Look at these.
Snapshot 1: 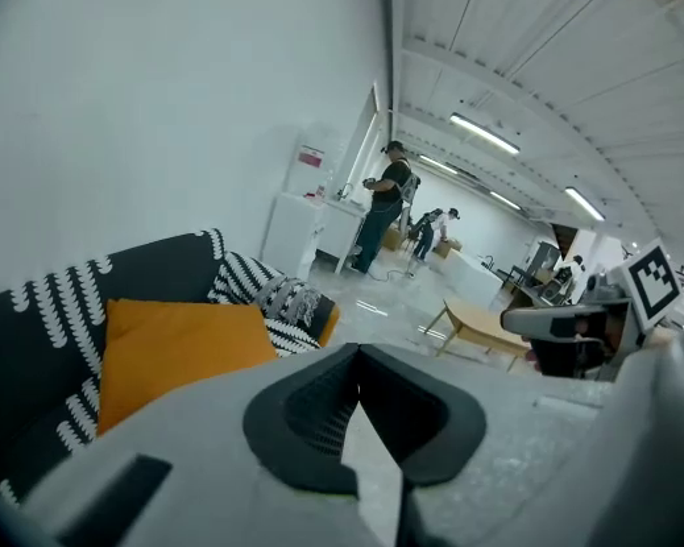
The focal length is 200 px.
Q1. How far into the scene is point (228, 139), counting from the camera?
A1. 0.65 metres

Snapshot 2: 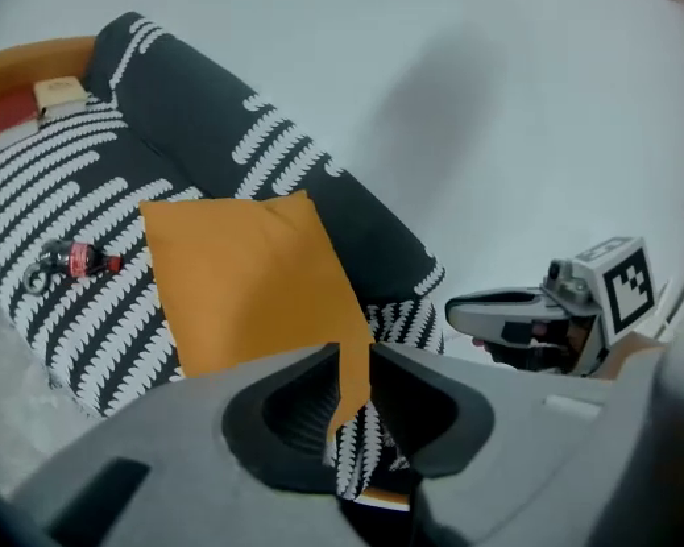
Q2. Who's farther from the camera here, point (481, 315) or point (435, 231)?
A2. point (435, 231)

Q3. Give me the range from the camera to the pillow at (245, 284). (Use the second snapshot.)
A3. 0.31 metres

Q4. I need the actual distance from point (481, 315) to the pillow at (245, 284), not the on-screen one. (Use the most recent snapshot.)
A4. 0.32 metres

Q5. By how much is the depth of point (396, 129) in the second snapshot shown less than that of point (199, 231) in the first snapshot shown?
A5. 0.35 metres

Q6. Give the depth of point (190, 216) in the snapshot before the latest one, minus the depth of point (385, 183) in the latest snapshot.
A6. 0.17 metres

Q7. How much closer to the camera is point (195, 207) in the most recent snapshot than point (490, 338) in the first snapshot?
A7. 1.07 metres

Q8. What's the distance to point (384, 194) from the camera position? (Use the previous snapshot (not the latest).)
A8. 2.37 metres

